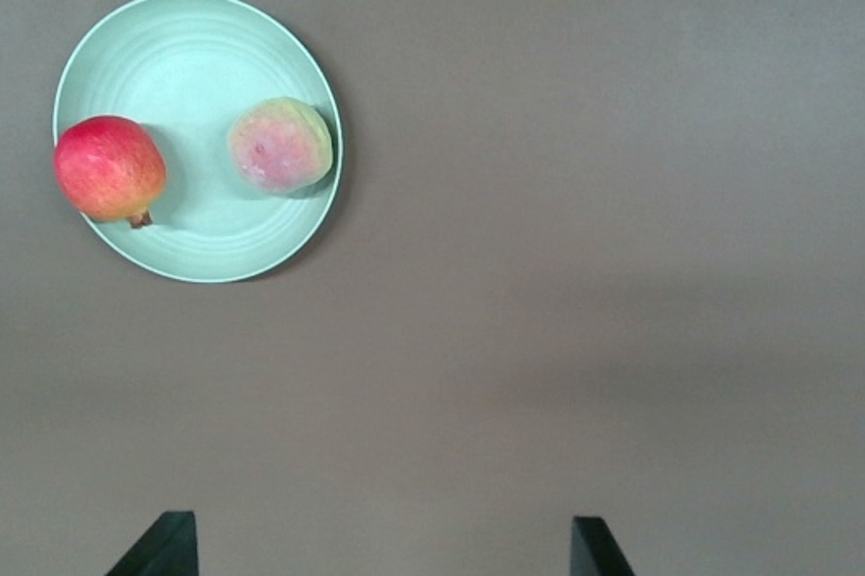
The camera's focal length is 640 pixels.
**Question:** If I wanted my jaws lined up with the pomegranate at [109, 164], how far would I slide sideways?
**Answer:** 22.8 centimetres to the left

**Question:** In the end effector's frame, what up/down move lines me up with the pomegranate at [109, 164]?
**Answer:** 12.3 centimetres up

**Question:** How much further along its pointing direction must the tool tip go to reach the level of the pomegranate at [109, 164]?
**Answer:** ~32.7 centimetres

